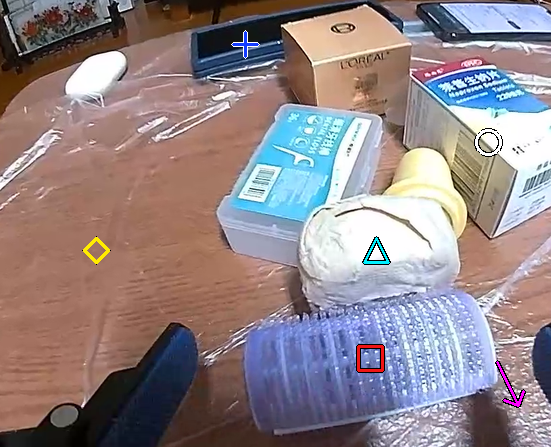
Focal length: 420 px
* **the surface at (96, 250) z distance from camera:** 201 mm
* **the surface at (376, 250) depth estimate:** 116 mm
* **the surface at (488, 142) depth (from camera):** 144 mm
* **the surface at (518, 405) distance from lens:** 121 mm
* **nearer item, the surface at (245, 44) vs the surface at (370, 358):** the surface at (370, 358)
